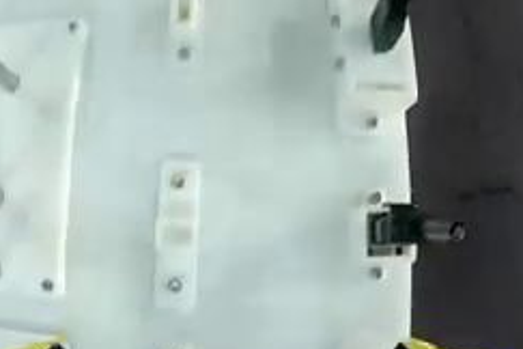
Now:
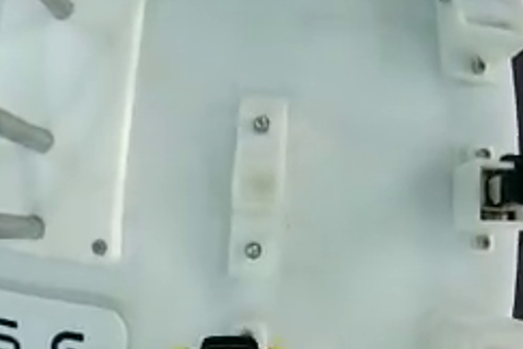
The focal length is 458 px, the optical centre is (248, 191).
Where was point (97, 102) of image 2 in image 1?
[43, 163]
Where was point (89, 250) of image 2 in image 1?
[39, 288]
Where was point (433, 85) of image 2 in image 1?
[329, 141]
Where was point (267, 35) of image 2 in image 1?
[185, 103]
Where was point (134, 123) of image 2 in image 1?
[74, 182]
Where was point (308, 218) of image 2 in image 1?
[221, 259]
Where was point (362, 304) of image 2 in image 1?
[271, 330]
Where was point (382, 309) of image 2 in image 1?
[288, 333]
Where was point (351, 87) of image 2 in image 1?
[257, 146]
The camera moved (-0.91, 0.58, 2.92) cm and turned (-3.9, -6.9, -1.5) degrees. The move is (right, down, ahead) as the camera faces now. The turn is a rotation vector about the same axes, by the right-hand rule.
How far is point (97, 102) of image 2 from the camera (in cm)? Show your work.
Same point in image 1: (43, 163)
Lens distortion: too large to triangulate
Depth by eye ≈ 14.8 cm
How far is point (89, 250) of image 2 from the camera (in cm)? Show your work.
Same point in image 1: (39, 288)
Lens distortion: too large to triangulate
Depth by eye ≈ 14.3 cm
